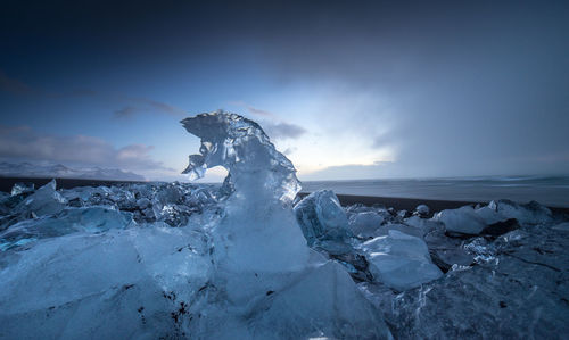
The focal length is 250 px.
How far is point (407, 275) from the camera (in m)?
0.722
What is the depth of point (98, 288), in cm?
47.4
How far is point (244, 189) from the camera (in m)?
0.704
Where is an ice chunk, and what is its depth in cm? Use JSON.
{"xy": [241, 156], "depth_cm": 76.0}
